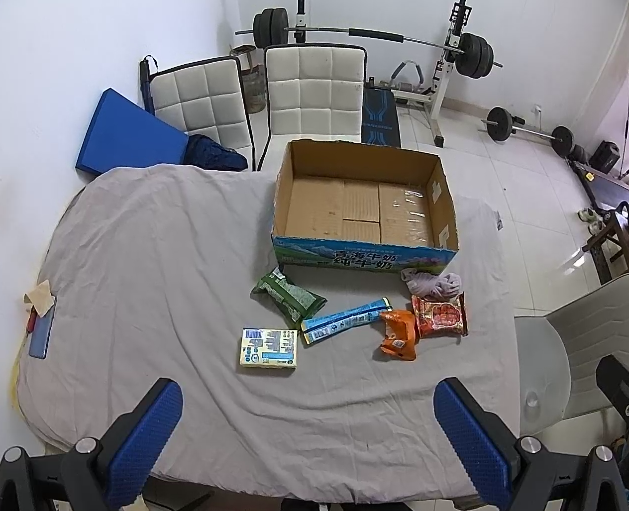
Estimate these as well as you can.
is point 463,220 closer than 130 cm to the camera Yes.
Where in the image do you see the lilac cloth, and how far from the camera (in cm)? 432,283, 46.5 cm
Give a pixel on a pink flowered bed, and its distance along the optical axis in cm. Not in this picture.
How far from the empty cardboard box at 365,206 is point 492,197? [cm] 142.1 cm.
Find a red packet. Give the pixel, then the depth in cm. 441,316, 44.7 cm
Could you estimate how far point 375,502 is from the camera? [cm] 31.2 cm.
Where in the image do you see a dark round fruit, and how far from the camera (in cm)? Not in this picture.
